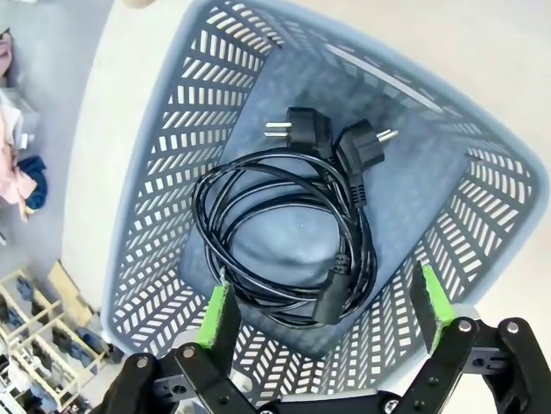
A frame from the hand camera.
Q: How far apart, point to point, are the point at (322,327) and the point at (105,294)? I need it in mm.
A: roughly 224 mm
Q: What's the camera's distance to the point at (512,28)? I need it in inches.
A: roughly 7.5 in
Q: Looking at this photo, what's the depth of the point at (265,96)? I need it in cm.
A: roughly 27.4 cm
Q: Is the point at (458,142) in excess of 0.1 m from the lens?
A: yes
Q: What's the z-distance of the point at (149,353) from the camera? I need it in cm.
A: roughly 9.5 cm
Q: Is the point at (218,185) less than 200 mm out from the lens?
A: no
